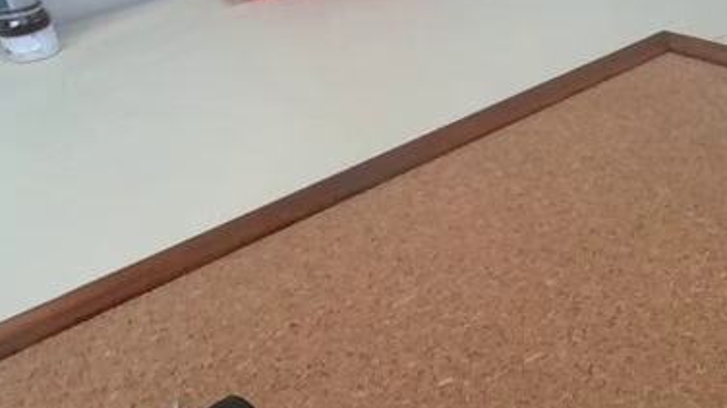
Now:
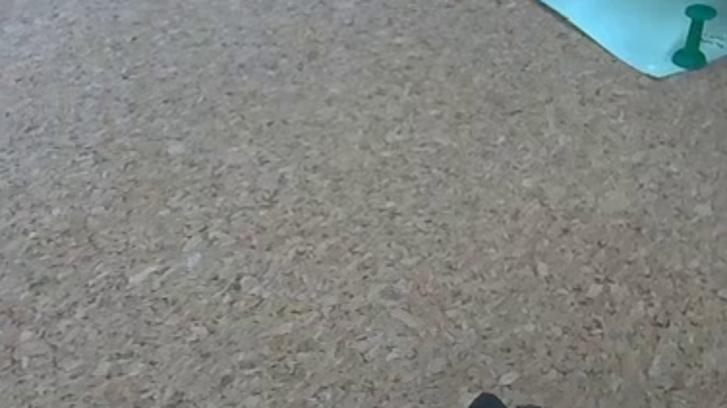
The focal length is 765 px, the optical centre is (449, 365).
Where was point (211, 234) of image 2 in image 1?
[574, 339]
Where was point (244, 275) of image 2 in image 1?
[594, 366]
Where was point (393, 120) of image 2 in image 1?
[694, 277]
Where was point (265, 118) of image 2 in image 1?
[608, 268]
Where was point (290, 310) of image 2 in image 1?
[623, 391]
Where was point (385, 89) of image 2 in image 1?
[690, 255]
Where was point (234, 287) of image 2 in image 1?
[588, 372]
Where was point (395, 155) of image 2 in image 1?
[694, 301]
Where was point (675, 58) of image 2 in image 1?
out of view
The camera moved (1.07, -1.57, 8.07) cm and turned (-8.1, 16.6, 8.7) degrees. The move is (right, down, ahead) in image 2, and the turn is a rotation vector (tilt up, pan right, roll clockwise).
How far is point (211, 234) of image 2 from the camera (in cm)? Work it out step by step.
Same point in image 1: (574, 339)
Lens distortion: small
Corrected for the turn = (574, 339) rotated by (8.1, -16.6, -8.7) degrees = (338, 228)
Disparity in x = 338 - 211 = 127 px
Pixels from centre = 338 - 449 = -111 px
Depth = (focal length × move right - pixels from centre × move ahead) / disparity = (765 × 1.07 - (-111) × 8.07) / 127 = (818.55 - (-895.77)) / 127 = 1714.32 / 127 = 13.5 cm
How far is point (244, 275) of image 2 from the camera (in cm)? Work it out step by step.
Same point in image 1: (594, 366)
Lens distortion: small
Corrected for the turn = (594, 366) rotated by (8.1, -16.6, -8.7) degrees = (361, 252)
Disparity in x = 361 - 244 = 117 px
Pixels from centre = 361 - 449 = -88 px
Depth = (focal length × move right - pixels from centre × move ahead) / disparity = (765 × 1.07 - (-88) × 8.07) / 117 = (818.55 - (-710.16)) / 117 = 1528.71 / 117 = 13.1 cm
